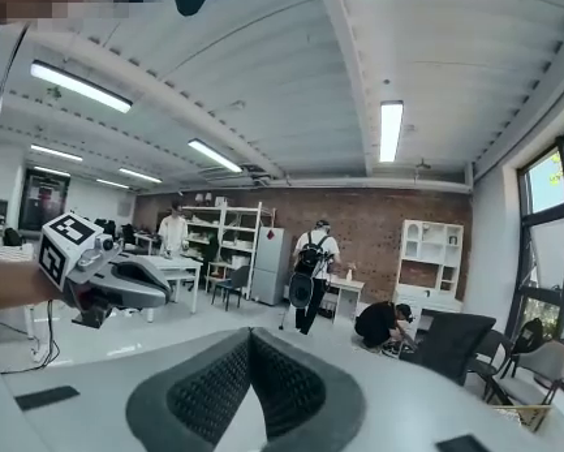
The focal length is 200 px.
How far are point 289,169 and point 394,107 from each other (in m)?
3.685

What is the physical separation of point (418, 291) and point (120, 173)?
1007.6 cm

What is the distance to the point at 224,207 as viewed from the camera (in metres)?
5.293

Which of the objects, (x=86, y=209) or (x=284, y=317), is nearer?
(x=284, y=317)

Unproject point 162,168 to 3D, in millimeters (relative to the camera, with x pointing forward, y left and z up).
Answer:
(5727, 3979, 1984)

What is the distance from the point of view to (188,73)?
79.26 inches

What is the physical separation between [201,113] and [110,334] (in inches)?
141.57

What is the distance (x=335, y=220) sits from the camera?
4805 mm

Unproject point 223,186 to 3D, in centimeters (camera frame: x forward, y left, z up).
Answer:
(633.9, 194.6, 133.2)

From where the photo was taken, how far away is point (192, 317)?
2986 millimetres

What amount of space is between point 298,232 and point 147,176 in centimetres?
536.9

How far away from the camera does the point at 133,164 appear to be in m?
5.314

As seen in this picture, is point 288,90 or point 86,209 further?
point 86,209

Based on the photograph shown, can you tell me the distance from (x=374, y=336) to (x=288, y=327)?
1.481 meters

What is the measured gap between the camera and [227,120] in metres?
3.157

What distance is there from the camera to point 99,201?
6.075 m

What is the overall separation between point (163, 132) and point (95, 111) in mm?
1454

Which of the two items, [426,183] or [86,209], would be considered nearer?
[426,183]

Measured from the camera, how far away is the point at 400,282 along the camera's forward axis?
3.975m

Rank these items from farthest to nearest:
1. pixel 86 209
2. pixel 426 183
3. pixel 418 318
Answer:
pixel 86 209 → pixel 426 183 → pixel 418 318

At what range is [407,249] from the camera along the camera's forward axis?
389.0 cm

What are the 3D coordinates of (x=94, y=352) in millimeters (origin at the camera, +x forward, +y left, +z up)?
(1320, 1987, -1407)

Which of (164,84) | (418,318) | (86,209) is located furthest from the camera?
(86,209)
